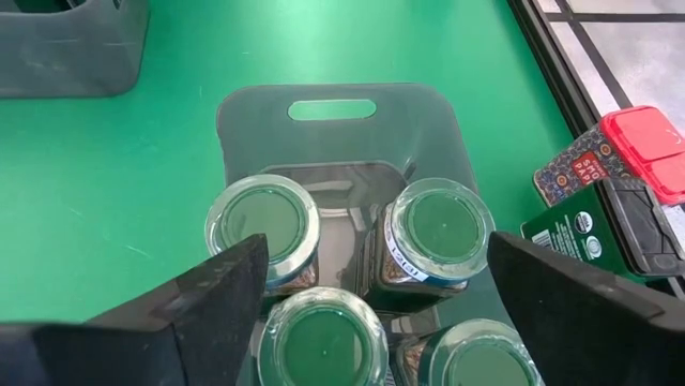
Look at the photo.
To be level with the red box near (642,140), the gripper must still advance 12 cm.
The gap from the gripper tips to the dark tin near (599,229) is around 17 cm.
The red box near (642,140) is positioned to the gripper's right.
In the wrist camera image, pointing straight at the red box near (642,140) requires the gripper to move up.
